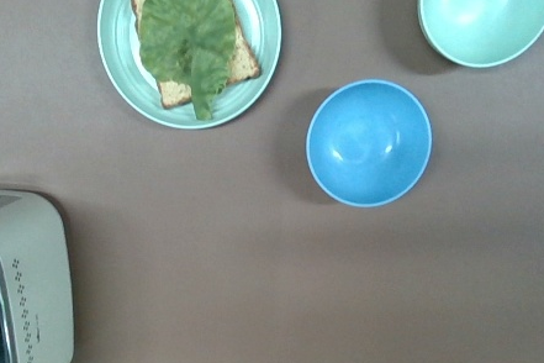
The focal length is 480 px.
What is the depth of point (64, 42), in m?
0.539
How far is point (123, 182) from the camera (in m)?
0.582
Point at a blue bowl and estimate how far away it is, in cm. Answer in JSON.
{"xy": [368, 136], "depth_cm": 54.9}
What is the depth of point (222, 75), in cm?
51.0
